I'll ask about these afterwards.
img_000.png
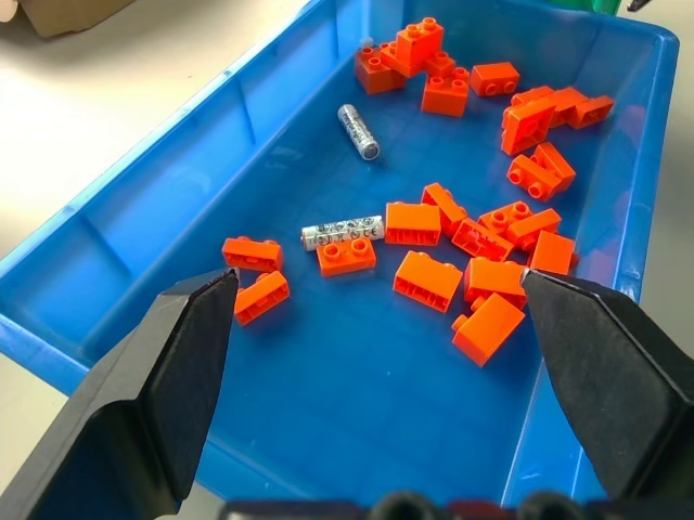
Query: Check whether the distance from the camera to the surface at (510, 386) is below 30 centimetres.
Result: Yes.
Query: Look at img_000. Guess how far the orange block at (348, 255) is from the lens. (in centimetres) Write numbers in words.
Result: Twenty-two centimetres.
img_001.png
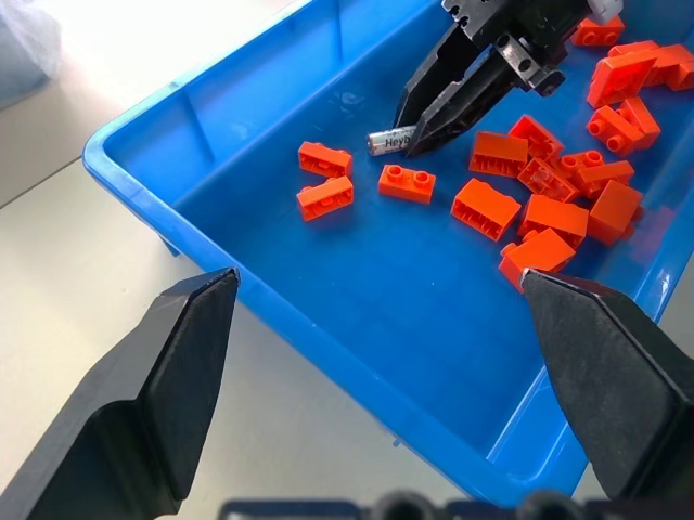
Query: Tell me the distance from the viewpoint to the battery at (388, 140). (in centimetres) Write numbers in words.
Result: Twenty-five centimetres.
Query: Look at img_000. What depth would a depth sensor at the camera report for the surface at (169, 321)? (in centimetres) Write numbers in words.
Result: Seven centimetres.
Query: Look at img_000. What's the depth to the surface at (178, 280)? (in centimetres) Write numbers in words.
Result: Twenty-two centimetres.
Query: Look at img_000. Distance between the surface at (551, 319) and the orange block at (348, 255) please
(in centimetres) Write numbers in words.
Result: Fourteen centimetres.
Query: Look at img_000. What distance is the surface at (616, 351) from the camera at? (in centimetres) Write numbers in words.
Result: Seven centimetres.
